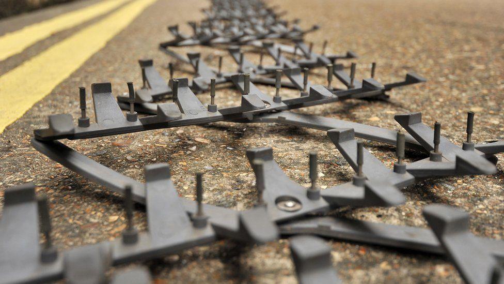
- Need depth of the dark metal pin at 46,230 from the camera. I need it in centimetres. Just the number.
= 46.2
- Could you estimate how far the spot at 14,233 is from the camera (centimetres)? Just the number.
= 47.7
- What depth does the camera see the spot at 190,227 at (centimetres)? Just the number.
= 50.4
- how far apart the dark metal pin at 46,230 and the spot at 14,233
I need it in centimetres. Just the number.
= 3.1
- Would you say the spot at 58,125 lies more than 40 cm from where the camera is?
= Yes.
